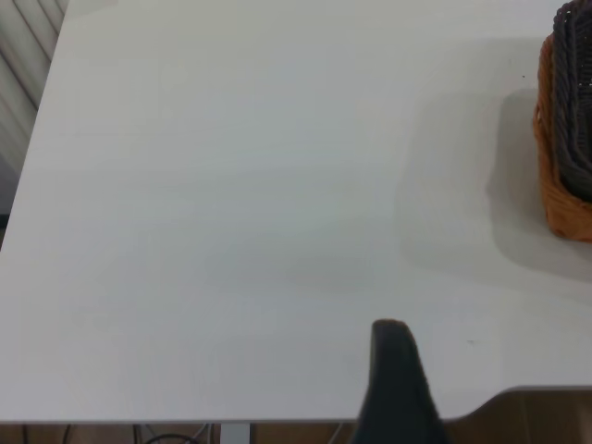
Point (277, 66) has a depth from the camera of 612 millimeters.
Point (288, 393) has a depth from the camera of 458 millimeters.
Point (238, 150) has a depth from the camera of 564 millimeters.
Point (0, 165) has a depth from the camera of 688 millimeters.
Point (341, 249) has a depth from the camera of 513 millimeters.
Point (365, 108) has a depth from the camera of 583 millimeters.
